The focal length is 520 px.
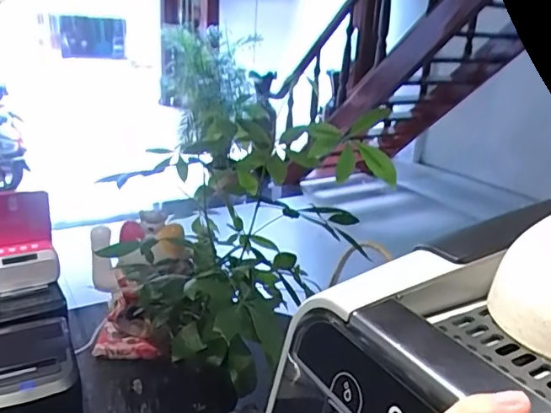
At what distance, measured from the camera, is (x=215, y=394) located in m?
0.797

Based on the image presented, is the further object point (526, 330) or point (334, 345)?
point (334, 345)

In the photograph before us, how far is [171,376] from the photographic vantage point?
907 mm

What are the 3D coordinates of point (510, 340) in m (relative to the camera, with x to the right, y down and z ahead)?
(0.110, 0.063, 0.243)

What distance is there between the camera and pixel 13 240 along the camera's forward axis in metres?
0.973

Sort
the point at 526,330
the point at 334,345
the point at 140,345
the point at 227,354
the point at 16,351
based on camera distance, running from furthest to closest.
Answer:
the point at 140,345
the point at 16,351
the point at 227,354
the point at 334,345
the point at 526,330

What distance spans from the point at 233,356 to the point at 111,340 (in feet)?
1.280

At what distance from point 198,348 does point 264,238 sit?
18.6 centimetres

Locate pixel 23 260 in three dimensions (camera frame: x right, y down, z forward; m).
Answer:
(-0.465, 0.099, 0.954)

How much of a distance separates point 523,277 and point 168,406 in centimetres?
75.2

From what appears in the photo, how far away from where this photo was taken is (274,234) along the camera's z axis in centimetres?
79.5

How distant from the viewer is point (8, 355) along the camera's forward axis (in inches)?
35.23

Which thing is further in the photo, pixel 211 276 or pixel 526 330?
pixel 211 276

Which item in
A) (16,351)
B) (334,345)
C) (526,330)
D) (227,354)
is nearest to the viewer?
(526,330)

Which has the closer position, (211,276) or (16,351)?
(211,276)

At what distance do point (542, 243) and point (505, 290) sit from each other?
29 mm

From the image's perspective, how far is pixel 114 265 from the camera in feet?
2.868

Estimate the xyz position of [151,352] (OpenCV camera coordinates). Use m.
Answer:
(-0.236, 0.278, 0.984)

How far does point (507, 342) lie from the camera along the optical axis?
0.795 feet

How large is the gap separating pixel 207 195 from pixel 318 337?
0.647 metres

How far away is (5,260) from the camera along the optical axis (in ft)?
3.089

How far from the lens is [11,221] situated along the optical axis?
946mm

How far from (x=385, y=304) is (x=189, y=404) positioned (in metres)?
0.658
